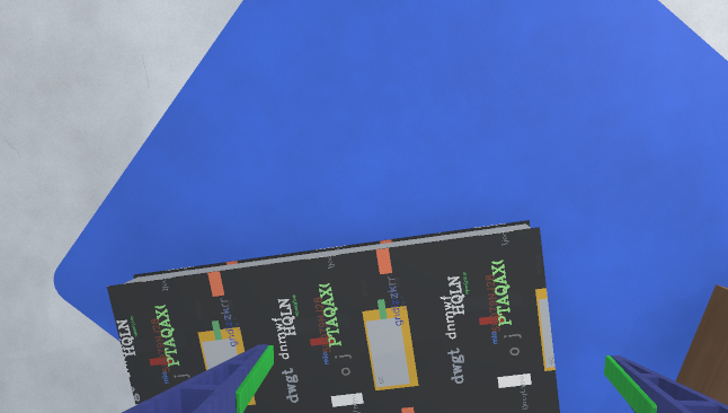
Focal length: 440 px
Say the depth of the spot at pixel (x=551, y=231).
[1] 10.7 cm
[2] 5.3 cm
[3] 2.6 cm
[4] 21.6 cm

4

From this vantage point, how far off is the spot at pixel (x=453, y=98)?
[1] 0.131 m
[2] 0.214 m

2

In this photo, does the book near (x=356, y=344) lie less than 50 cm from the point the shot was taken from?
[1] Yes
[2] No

1

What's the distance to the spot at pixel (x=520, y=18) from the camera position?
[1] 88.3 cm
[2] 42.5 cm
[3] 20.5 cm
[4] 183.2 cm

3

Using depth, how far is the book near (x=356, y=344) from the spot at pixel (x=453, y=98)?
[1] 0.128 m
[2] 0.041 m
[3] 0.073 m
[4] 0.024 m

1

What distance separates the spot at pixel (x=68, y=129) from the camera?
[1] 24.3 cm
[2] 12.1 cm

1

